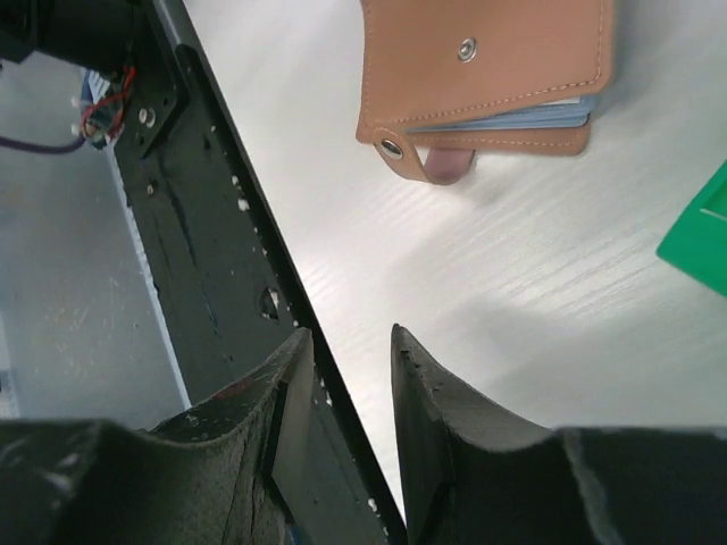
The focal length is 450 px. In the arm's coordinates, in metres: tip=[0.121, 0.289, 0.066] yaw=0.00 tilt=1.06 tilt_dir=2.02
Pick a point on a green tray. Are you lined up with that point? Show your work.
Green tray: pixel (695, 244)
Spot straight below the gripper: (435, 326)
Offset right in the image ≈ 0.093 m
Offset up in the image ≈ 0.027 m
Image right, in the arm's axes = (cos(yaw), sin(yaw)) = (cos(0.00), sin(0.00)) = (1.000, 0.000)
Image up, in the arm's axes = (-sin(yaw), cos(yaw)) = (0.000, 1.000)
Move = offset right × image right + offset up × image up = 0.093 × (1.000, 0.000) + 0.027 × (0.000, 1.000) = (0.093, 0.027) m
Target = tip + move = (0.121, 0.289) + (0.093, 0.027) = (0.214, 0.316) m
Distance to move = √(0.093² + 0.027²) = 0.097 m
Lined up (within 0.02 m)? 0.097 ≥ 0.02, so no
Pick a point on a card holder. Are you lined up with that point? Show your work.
Card holder: pixel (450, 65)
Spot straight below the gripper: (435, 326)
Offset right in the image ≈ 0.018 m
Offset up in the image ≈ 0.103 m
Image right, in the arm's axes = (cos(yaw), sin(yaw)) = (cos(0.00), sin(0.00)) = (1.000, 0.000)
Image up, in the arm's axes = (-sin(yaw), cos(yaw)) = (0.000, 1.000)
Move = offset right × image right + offset up × image up = 0.018 × (1.000, 0.000) + 0.103 × (0.000, 1.000) = (0.018, 0.103) m
Target = tip + move = (0.121, 0.289) + (0.018, 0.103) = (0.139, 0.392) m
Distance to move = √(0.018² + 0.103²) = 0.105 m
Lined up (within 0.02 m)? 0.105 ≥ 0.02, so no
